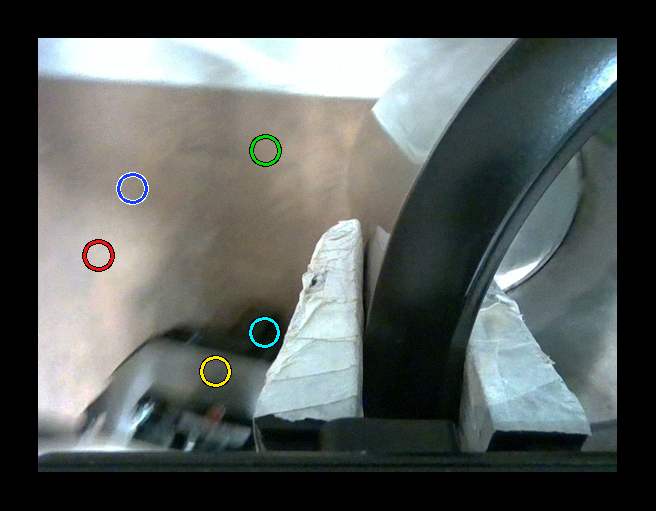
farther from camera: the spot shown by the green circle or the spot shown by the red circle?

The spot shown by the red circle, I'd say.

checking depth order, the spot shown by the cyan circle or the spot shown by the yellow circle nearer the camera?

The spot shown by the yellow circle, by the look of it.

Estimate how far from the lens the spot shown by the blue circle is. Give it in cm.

Close to 91.6 cm.

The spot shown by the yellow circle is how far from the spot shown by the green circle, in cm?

About 43.8 cm, straight-line.

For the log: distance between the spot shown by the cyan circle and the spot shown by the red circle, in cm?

About 47.0 cm apart.

